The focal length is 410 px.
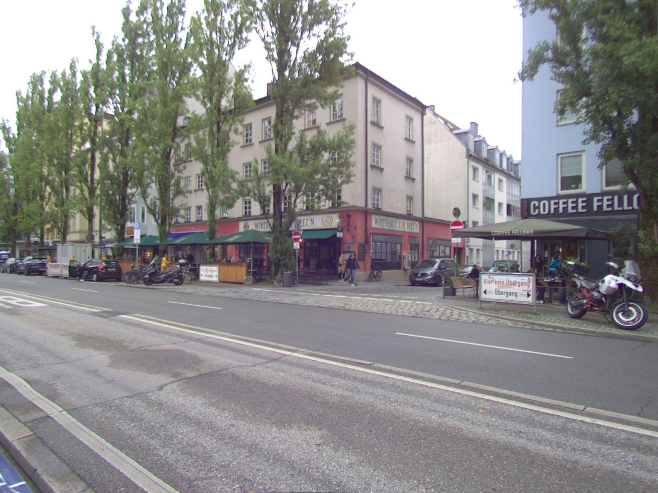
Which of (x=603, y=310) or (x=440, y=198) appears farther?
(x=440, y=198)

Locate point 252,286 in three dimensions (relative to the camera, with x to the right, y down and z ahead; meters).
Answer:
(-4.14, 2.11, 22.12)

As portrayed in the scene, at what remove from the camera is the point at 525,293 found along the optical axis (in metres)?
11.2

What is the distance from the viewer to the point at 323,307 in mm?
13357

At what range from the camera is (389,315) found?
36.6ft

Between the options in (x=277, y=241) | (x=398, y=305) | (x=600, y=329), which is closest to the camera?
(x=600, y=329)

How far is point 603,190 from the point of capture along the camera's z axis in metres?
18.4

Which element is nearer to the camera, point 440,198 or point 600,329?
point 600,329

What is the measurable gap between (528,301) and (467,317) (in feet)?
5.84

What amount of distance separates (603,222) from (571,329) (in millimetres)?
11678

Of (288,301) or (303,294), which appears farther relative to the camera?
(303,294)

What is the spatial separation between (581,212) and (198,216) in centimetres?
3070

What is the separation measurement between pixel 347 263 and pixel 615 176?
13.1m

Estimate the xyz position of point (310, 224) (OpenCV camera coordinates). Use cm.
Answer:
(-136, -148, 2917)

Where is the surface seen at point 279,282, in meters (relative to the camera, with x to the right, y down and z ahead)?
(-2.60, 1.79, 21.25)

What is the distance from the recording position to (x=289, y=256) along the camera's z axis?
22.8m

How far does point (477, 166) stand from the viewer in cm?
4355

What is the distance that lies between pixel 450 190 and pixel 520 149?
21.8 meters

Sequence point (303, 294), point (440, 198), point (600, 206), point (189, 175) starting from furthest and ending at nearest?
1. point (440, 198)
2. point (189, 175)
3. point (600, 206)
4. point (303, 294)

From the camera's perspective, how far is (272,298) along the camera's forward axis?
1553cm

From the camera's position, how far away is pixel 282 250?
73.7 feet

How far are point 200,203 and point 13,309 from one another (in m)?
28.6

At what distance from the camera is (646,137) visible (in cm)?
1209
